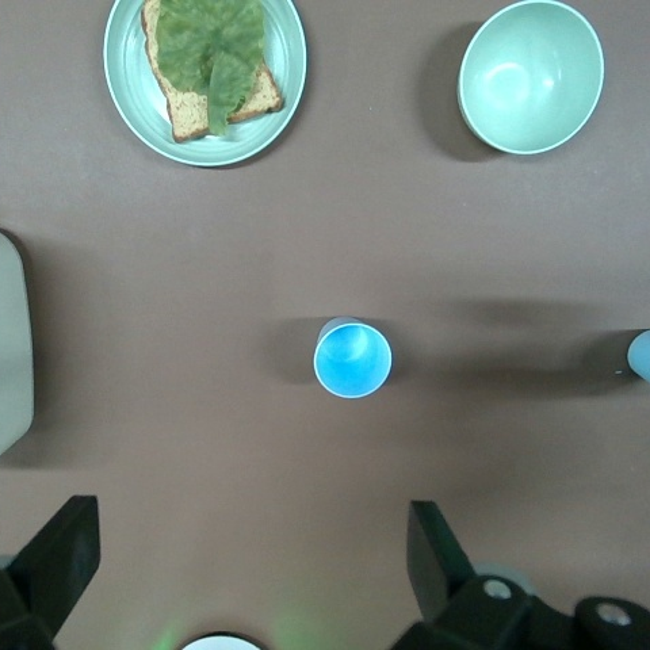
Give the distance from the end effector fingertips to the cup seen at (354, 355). Approx. 43.2 cm
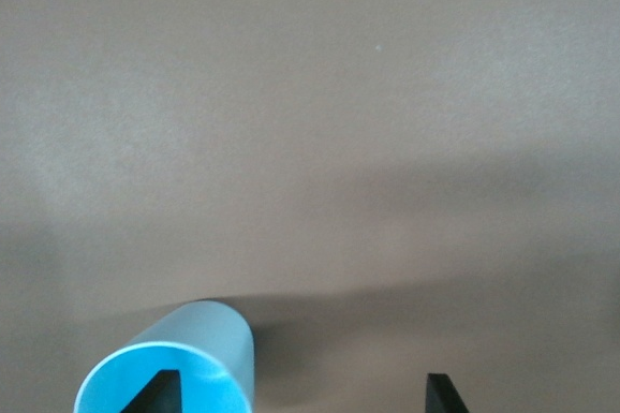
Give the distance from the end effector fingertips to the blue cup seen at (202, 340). Approx. 5.6 cm
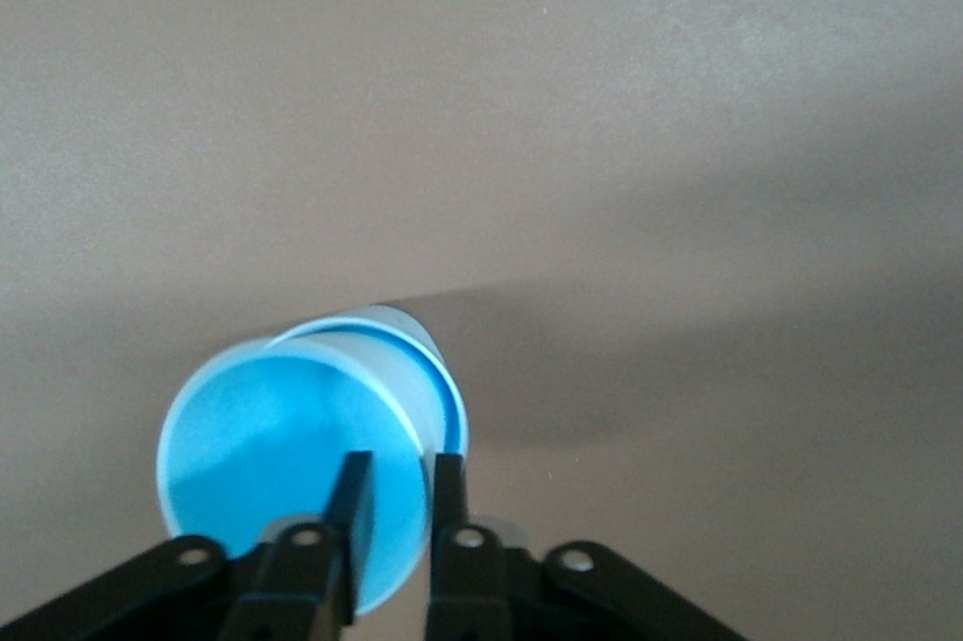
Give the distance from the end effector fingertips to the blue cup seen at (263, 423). Approx. 5.9 cm
